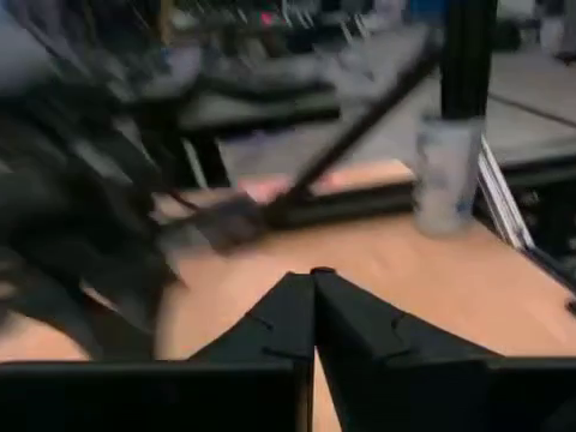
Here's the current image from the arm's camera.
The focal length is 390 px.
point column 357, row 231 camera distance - 39.1cm
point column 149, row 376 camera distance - 3.3cm
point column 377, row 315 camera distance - 7.4cm
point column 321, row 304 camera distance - 8.8cm
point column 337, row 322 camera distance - 7.6cm
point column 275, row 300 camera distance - 8.1cm
